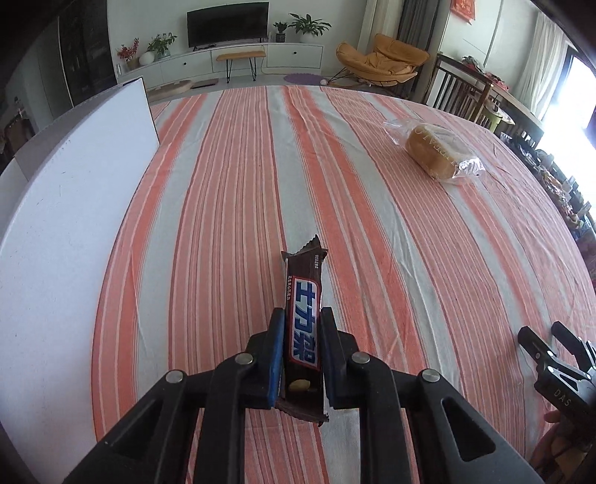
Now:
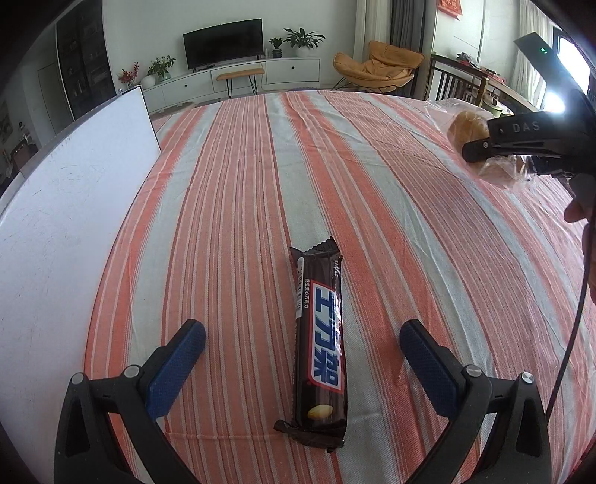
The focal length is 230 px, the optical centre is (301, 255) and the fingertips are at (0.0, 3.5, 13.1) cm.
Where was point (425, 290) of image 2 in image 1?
[406, 308]
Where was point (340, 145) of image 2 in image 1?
[339, 154]
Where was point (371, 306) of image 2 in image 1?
[356, 319]
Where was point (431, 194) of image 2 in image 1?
[421, 213]
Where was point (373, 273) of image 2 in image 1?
[360, 288]
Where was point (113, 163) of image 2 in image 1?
[114, 161]
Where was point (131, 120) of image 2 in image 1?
[130, 114]
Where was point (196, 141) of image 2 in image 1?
[196, 135]
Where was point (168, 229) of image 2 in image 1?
[170, 233]
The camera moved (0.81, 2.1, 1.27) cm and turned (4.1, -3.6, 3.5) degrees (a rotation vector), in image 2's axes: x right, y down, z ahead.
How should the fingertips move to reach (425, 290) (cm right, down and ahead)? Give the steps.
Match in image 1: (406, 308)
Lens distortion: large, but it mostly cancels out here
With the camera's turn undone = (406, 308) rotated by (-4.1, 3.6, -3.5) degrees = (430, 320)
Shift in y = 320 − 290 = 30 px
Pixels from centre = 320 − 255 = 65 px
Depth = (focal length × move down − pixels from centre × move ahead) ÷ shift = (230 × 2.1 − 65 × 1.27) ÷ 30 = (483 − 82.55) ÷ 30 = 400.45 ÷ 30 = 13.3 cm
Right of the camera ≈ 8.2 cm
Down from the camera ≈ 2.3 cm
From the fingertips = (right, down, depth) − fingertips = (8.2, 2.3, 13.3) − (0.0, 3.5, 13.1) = (8.2, -1.2, 0.2) cm
Would the fingertips close on that exact spot? no
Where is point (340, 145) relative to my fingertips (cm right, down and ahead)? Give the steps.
Match in image 1: (339, 154)
Lens distortion: small
With the camera's turn undone = (339, 154) rotated by (-4.1, 3.6, -3.5) degrees = (347, 170)
Shift in y = 170 − 145 = 25 px
Pixels from centre = 170 − 255 = -85 px
Depth = (focal length × move down − pixels from centre × move ahead) ÷ shift = (230 × 2.1 − (-85) × 1.27) ÷ 25 = (483 − (-107.95)) ÷ 25 = 590.95 ÷ 25 = 23.6 cm
Right of the camera ≈ 4.4 cm
Down from the camera ≈ -12.5 cm
From the fingertips = (right, down, depth) − fingertips = (4.4, -12.5, 23.6) − (0.0, 3.5, 13.1) = (4.4, -16.0, 10.5) cm
Would the fingertips close on that exact spot? no
